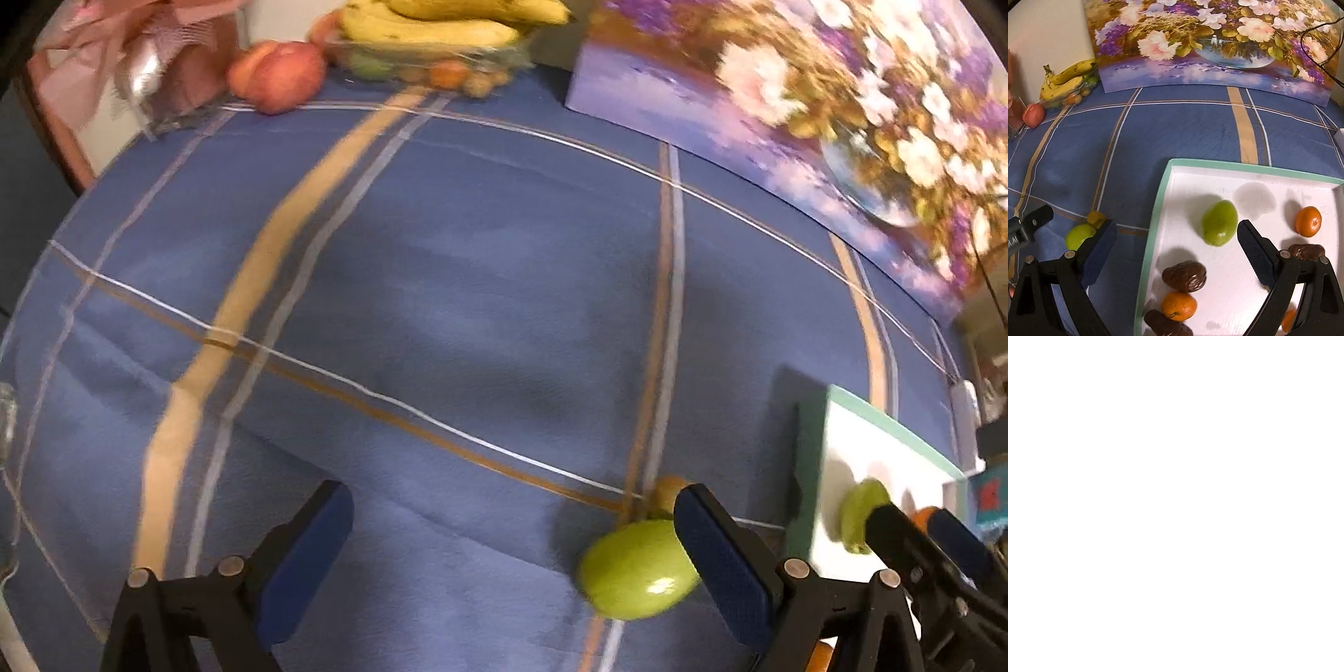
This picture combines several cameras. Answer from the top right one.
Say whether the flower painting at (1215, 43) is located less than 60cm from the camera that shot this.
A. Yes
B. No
A. Yes
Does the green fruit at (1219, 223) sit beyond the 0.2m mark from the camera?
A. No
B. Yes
A. No
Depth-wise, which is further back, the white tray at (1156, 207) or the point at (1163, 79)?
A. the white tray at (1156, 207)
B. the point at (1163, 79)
B. the point at (1163, 79)
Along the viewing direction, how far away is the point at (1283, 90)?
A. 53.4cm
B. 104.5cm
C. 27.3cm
C. 27.3cm
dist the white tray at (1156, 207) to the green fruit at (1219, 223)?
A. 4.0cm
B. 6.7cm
B. 6.7cm
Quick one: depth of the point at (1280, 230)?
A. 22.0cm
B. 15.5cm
B. 15.5cm
